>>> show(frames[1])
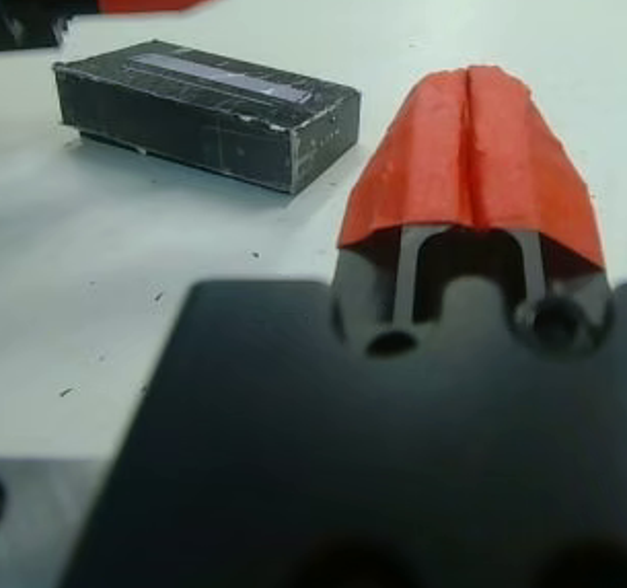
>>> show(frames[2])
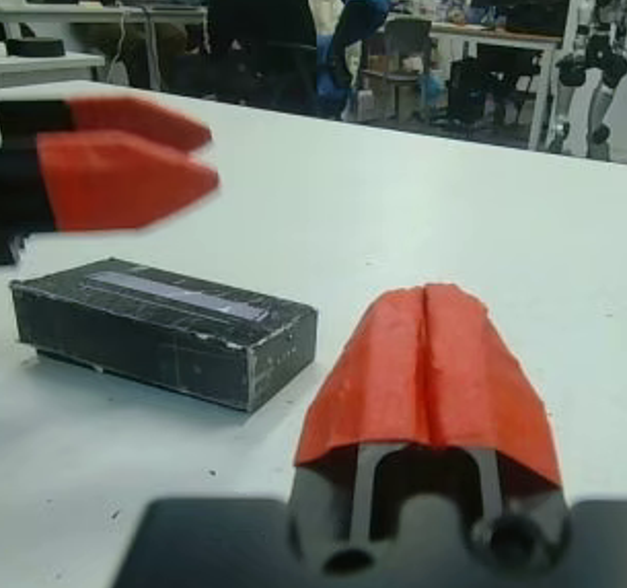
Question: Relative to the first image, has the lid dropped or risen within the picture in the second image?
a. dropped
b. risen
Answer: a. dropped

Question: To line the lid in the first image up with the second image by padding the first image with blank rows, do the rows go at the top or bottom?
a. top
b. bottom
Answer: a. top

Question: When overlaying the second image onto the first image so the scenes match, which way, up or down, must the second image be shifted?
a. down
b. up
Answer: b. up

